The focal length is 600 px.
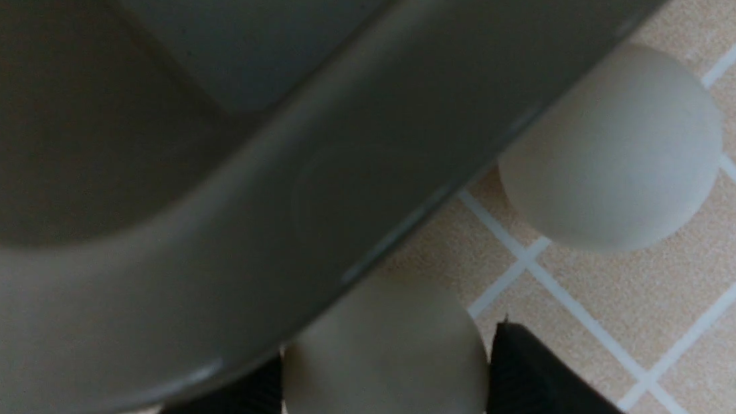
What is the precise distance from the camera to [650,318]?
0.457 feet

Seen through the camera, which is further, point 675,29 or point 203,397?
point 675,29

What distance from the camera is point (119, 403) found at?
4.8 cm

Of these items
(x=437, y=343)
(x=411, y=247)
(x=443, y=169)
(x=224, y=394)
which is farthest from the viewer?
(x=411, y=247)

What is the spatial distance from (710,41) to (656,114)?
5.3 cm

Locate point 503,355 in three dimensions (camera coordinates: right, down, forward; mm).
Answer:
(24, 27, 108)

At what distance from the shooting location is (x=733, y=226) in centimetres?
14.0

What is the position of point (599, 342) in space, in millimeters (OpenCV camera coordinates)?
(53, 31, 139)

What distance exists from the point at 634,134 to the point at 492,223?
4.2cm

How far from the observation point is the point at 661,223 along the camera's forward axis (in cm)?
10.9

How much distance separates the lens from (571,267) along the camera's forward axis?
0.139 meters

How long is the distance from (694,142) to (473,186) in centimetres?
4.7

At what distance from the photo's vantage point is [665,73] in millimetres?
106

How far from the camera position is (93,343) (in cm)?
4.9

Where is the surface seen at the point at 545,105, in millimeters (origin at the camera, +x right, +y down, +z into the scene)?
(15, -8, 50)

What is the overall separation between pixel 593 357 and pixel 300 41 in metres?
0.099

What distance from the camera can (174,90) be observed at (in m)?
0.130

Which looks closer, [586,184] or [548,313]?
[586,184]

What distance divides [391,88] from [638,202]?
0.074 metres

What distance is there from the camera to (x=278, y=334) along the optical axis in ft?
0.162

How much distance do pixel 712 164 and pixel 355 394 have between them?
0.244 feet

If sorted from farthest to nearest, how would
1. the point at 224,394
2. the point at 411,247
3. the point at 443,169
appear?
the point at 411,247 > the point at 224,394 > the point at 443,169
